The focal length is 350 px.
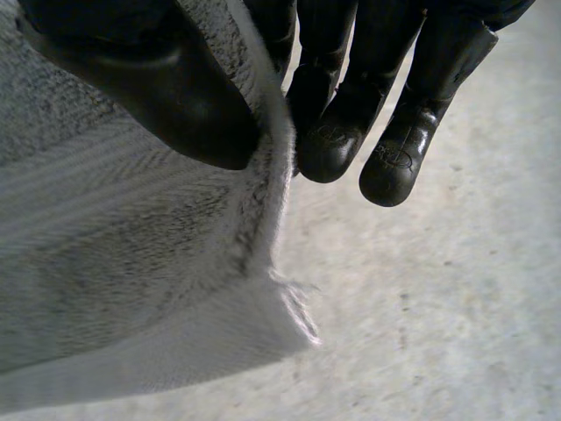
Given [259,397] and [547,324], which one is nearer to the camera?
[259,397]

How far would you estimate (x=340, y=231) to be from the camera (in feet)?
1.982

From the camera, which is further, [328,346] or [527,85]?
[527,85]

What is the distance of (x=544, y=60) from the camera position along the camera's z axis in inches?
32.43

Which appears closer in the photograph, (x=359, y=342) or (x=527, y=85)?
(x=359, y=342)

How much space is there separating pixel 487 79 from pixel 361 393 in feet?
2.344

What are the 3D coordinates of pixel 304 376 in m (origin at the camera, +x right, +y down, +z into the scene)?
(0.042, 0.261, 0.532)

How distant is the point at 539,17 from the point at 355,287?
842 mm

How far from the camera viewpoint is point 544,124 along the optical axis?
77.7cm

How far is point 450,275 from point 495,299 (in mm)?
102

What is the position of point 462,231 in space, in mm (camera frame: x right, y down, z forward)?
(358, 45, 665)

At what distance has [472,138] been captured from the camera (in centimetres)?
72.4

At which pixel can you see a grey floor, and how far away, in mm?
(438, 290), 623 mm

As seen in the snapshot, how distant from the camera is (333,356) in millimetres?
550

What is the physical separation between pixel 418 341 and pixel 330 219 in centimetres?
25.8

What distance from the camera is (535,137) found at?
761mm

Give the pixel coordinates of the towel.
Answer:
(115, 264)

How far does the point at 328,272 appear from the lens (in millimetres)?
580

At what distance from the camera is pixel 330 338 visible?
0.556 meters
